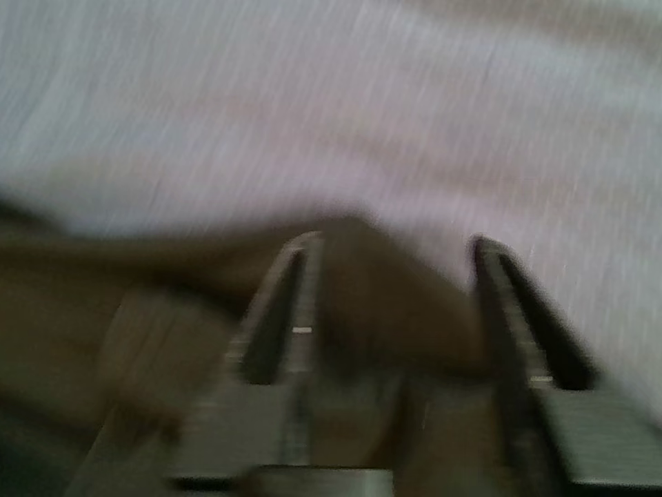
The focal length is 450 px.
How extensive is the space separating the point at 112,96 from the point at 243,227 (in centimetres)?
7.5

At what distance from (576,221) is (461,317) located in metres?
0.079

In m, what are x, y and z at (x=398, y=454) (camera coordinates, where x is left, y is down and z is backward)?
(-0.016, 0.049, -0.104)

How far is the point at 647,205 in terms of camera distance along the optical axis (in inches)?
5.84

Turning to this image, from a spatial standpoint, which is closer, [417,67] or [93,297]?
[93,297]

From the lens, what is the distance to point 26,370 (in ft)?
0.407

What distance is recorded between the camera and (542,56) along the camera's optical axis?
15.5 cm

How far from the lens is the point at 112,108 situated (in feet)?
0.593

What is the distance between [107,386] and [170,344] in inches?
0.80

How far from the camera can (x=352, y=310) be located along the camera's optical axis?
0.358 ft

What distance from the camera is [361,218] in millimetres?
164

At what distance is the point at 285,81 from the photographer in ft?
0.559

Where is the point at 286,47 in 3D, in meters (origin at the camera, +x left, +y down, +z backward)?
(0.016, -0.076, -0.171)

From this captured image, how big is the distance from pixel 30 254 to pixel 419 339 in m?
0.106

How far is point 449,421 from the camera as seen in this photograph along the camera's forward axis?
103 millimetres

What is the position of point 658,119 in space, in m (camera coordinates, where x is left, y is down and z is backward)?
(-0.115, -0.045, -0.148)

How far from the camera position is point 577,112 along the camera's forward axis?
15.3cm

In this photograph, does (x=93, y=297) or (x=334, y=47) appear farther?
(x=334, y=47)

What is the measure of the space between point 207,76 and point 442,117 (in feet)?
0.299

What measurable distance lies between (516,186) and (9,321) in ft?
0.534
